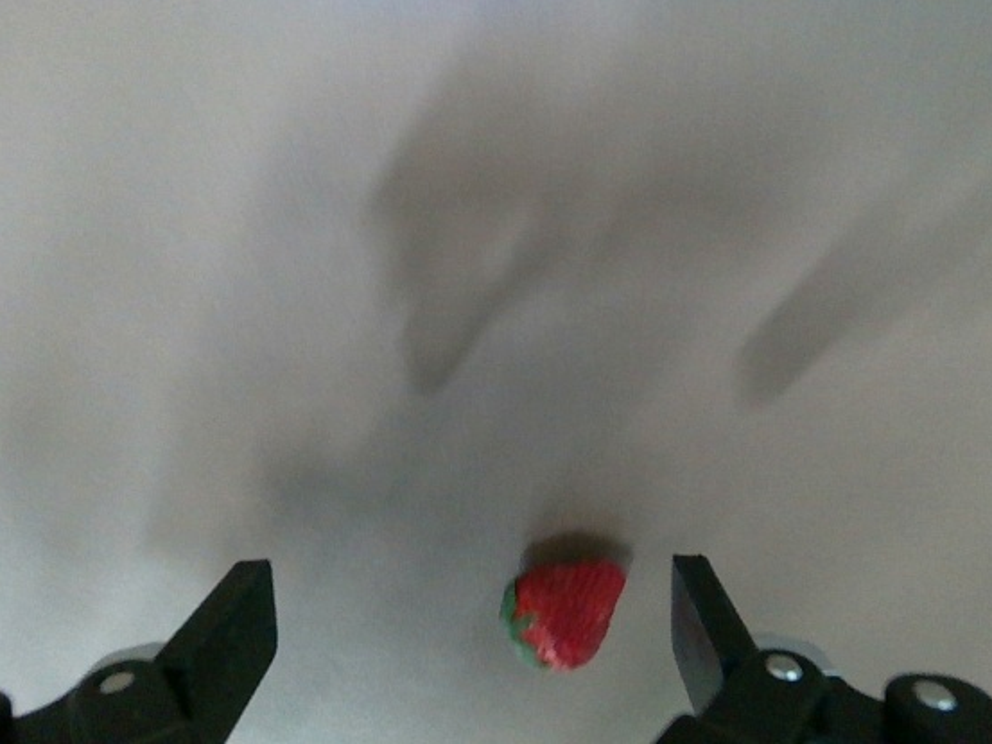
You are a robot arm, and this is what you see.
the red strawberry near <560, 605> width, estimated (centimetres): 3
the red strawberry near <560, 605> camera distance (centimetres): 20
